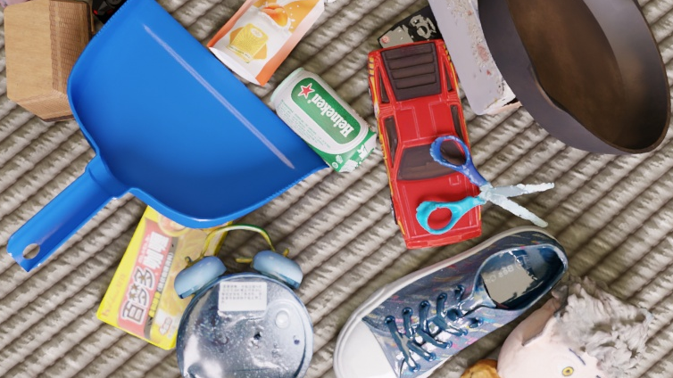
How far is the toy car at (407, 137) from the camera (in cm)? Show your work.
Endpoints: (406, 44), (444, 245)
Physical span: about 18.9 cm
Apparent span = sqrt((444 - 406)^2 + (245 - 44)^2) = 205 px
Focal length: about 820 px
Distance from the camera = focal length * physical span / apparent span = 820 * 18.9 / 205 = 75.6 cm
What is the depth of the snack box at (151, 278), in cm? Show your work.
Endpoints: (212, 228), (158, 347)
Physical span: about 12.0 cm
Apparent span = sqrt((212 - 158)^2 + (347 - 228)^2) = 131 px
Distance from the camera = focal length * physical span / apparent span = 820 * 12.0 / 131 = 75.1 cm
